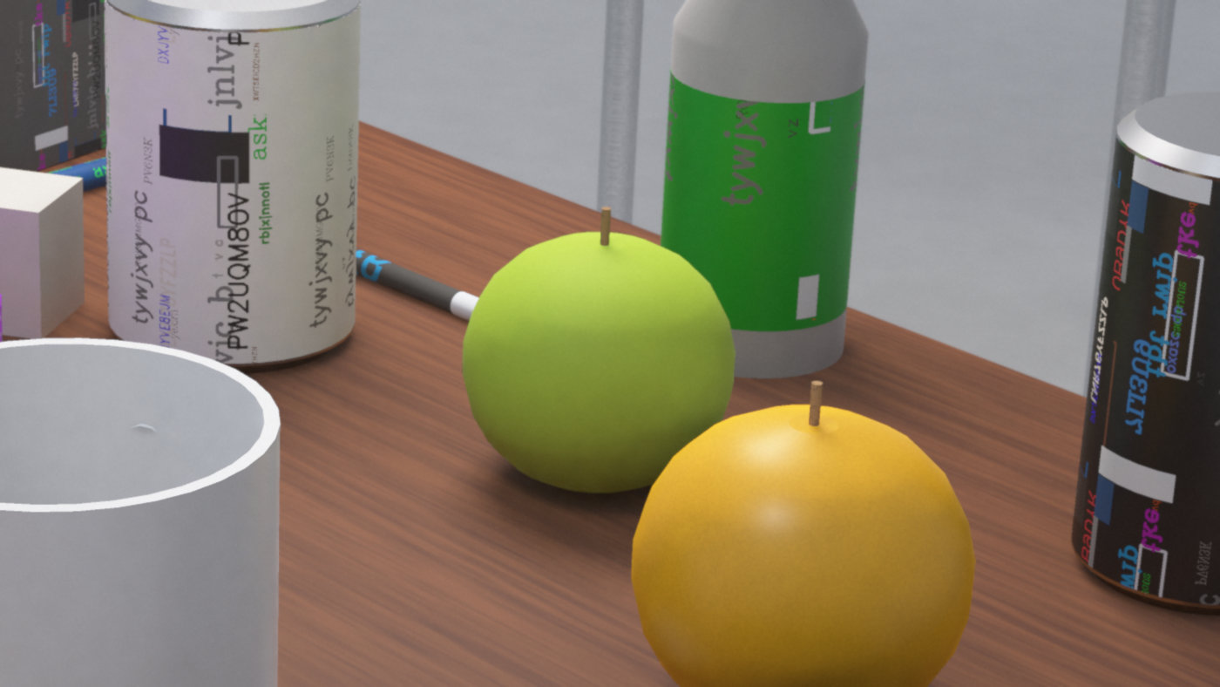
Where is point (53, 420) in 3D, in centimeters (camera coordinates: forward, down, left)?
(65.7, 1.6, 11.6)

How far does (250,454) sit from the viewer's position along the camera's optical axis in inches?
23.73

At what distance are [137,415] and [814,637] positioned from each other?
0.516 feet

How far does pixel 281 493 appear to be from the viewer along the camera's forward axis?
0.85 meters

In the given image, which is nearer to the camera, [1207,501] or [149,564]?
[149,564]

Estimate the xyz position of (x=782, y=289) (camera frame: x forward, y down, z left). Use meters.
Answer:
(0.929, -0.016, -0.051)

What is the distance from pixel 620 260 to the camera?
832 millimetres

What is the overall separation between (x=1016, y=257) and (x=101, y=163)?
6.173 feet

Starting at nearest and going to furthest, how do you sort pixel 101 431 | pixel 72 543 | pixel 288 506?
pixel 72 543, pixel 101 431, pixel 288 506

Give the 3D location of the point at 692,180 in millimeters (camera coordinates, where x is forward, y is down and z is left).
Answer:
(925, -48, -24)

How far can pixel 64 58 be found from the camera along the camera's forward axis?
1.08m

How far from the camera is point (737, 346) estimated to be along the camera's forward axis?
3.069 feet

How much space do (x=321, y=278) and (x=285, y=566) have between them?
13.9 centimetres

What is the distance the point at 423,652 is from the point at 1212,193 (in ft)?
0.73

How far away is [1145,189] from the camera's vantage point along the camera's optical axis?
2.536ft

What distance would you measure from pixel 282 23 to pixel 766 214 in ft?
0.50

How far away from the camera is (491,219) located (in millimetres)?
1060

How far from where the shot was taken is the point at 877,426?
724 millimetres

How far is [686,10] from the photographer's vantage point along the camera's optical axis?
92.2cm

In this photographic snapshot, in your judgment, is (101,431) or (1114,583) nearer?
(101,431)

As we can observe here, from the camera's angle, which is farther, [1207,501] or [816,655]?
[1207,501]

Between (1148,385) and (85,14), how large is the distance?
17.76 inches

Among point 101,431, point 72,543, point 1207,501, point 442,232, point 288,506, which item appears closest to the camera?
point 72,543
